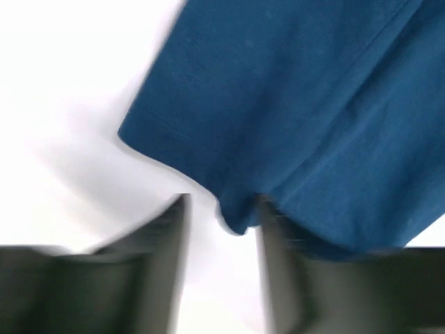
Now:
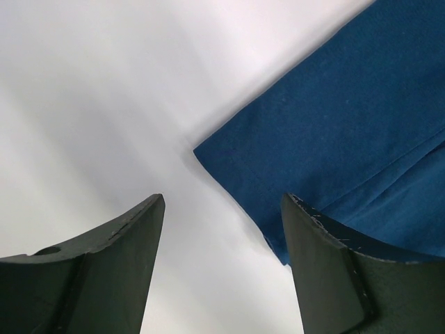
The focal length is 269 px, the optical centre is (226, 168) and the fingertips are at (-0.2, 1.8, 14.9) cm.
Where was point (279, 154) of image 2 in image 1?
[210, 107]
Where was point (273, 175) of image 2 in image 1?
[213, 132]
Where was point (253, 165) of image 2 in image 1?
[185, 128]
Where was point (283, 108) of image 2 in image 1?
[192, 51]
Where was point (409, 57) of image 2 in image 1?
out of view
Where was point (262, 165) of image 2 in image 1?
[196, 125]
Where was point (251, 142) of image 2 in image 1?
[171, 103]
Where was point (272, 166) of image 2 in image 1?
[207, 123]
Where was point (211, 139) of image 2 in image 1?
[128, 114]
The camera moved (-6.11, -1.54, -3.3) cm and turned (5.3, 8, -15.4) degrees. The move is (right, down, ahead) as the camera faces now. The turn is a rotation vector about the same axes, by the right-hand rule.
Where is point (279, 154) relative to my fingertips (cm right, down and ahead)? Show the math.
In image 1: (210, 107)
Lens distortion: small
Without the rotation = (210, 107) rotated by (-5.3, -8, 15.4) degrees = (186, 125)
Disparity in x = 186 - 279 = -93 px
Pixels from centre = 186 - 226 = -40 px
Depth = (focal length * move right - pixels from centre * move ahead) / disparity = (269 * (-6.11) - (-40) * (-3.3)) / (-93) = (-1643.59 - 132) / (-93) = -1775.59 / (-93) = 19.1 cm
Right of the camera = (x - centre x) * depth / focal length = (279 - 226) * 19.1 / 269 = 3.8 cm
Down from the camera = (y - centre y) * depth / focal length = (154 - 168) * 19.1 / 269 = -1.0 cm
From the fingertips = (right, down, depth) - fingertips = (3.8, -1.0, 19.1) - (-0.2, 1.8, 14.9) = (4.0, -2.8, 4.2) cm
Would closing now pinch that exact spot? no
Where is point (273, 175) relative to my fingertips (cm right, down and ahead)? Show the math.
In image 1: (213, 132)
Lens distortion: small
Without the rotation = (213, 132) rotated by (-5.3, -8, 15.4) degrees = (182, 149)
Disparity in x = 182 - 273 = -91 px
Pixels from centre = 182 - 226 = -44 px
Depth = (focal length * move right - pixels from centre * move ahead) / disparity = (269 * (-6.11) - (-44) * (-3.3)) / (-91) = (-1643.59 - 145.2) / (-91) = -1788.79 / (-91) = 19.7 cm
Right of the camera = (x - centre x) * depth / focal length = (273 - 226) * 19.7 / 269 = 3.4 cm
Down from the camera = (y - centre y) * depth / focal length = (175 - 168) * 19.7 / 269 = 0.5 cm
From the fingertips = (right, down, depth) - fingertips = (3.4, 0.5, 19.7) - (-0.2, 1.8, 14.9) = (3.6, -1.3, 4.8) cm
Would closing now pinch that exact spot? no
